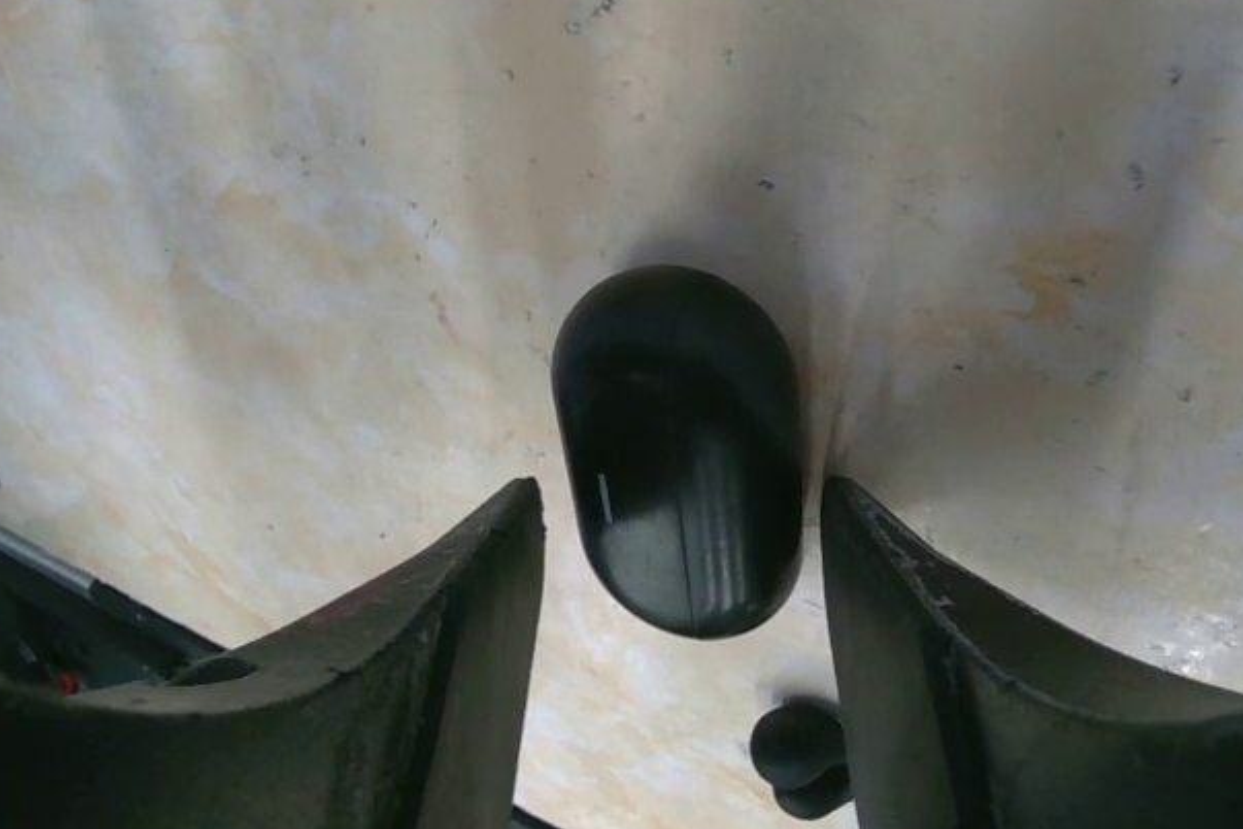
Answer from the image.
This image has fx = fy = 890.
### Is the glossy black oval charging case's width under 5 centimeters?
yes

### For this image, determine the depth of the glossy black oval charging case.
roughly 12.4 centimeters

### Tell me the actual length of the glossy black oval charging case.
roughly 5.9 centimeters

